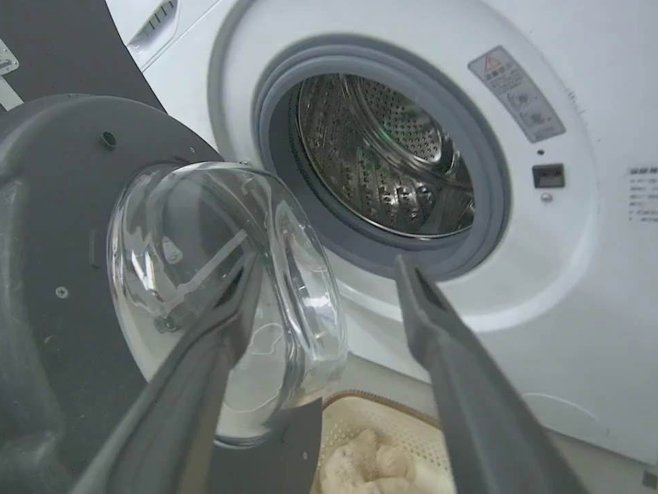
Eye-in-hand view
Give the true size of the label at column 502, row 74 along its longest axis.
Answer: 0.081 m
